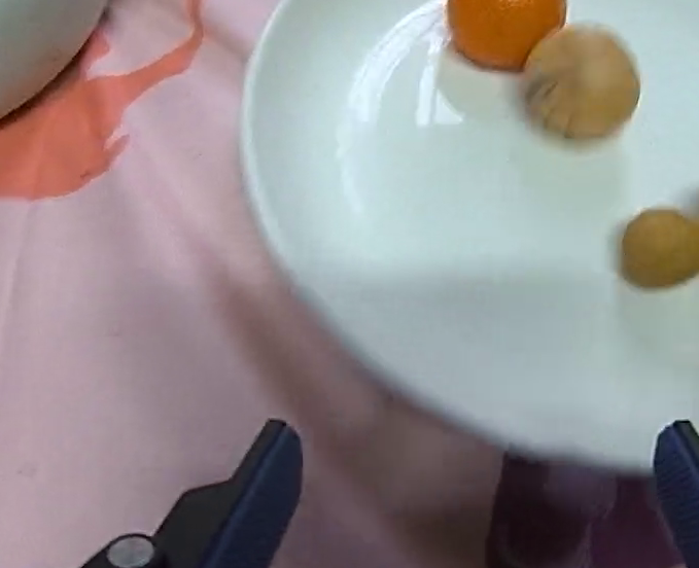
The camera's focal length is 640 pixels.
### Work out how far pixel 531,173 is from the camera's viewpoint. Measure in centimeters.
21.9 centimeters

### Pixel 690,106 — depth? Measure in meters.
0.228 meters

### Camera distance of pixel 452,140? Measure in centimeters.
22.5 centimeters

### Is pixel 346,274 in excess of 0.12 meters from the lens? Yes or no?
Yes

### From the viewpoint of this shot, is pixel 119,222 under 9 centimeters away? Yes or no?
No

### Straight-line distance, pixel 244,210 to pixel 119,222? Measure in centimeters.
4.6 centimeters

